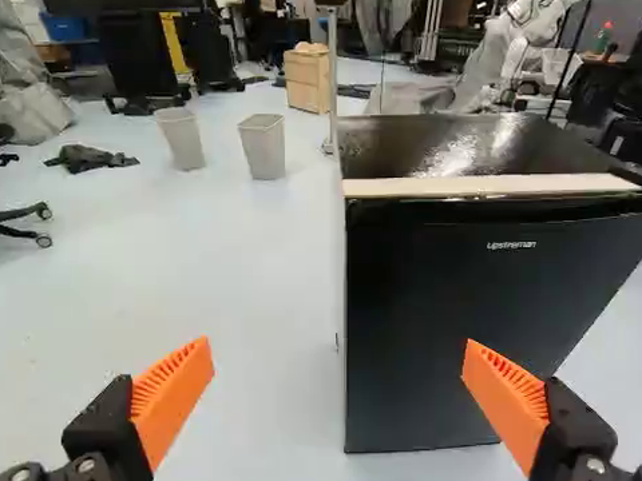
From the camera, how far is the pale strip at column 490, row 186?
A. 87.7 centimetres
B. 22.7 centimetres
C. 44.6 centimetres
C
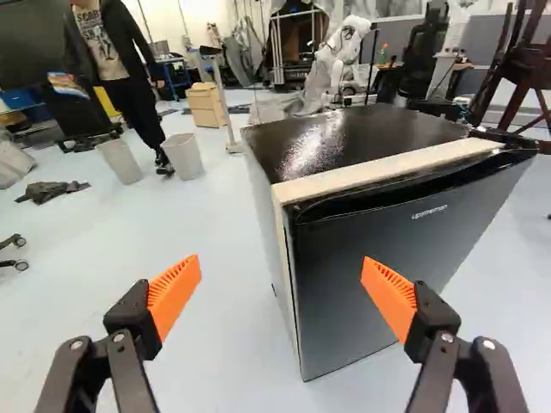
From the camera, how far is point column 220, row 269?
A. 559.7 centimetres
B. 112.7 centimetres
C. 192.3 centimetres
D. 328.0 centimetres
B
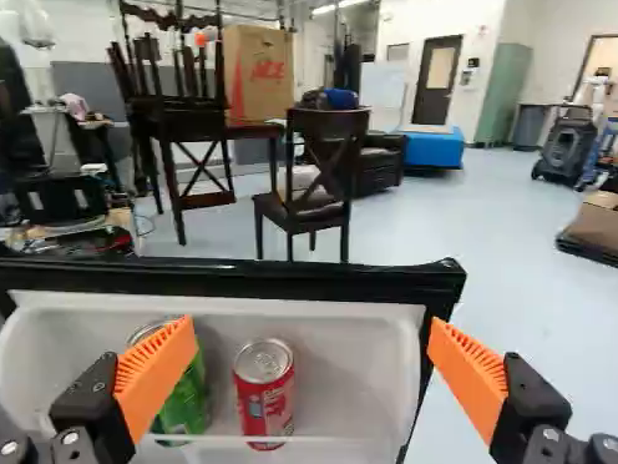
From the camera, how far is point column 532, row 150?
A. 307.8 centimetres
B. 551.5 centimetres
B
